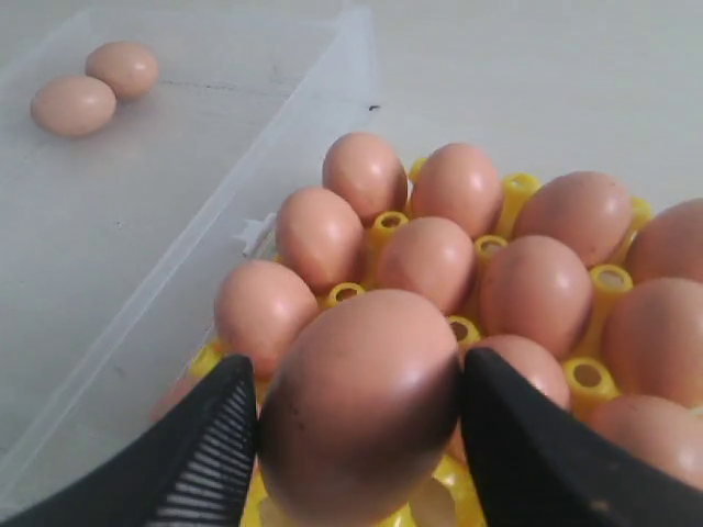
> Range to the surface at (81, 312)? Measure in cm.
30.6
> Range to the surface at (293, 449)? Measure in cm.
10.6
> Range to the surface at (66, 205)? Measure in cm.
36.8
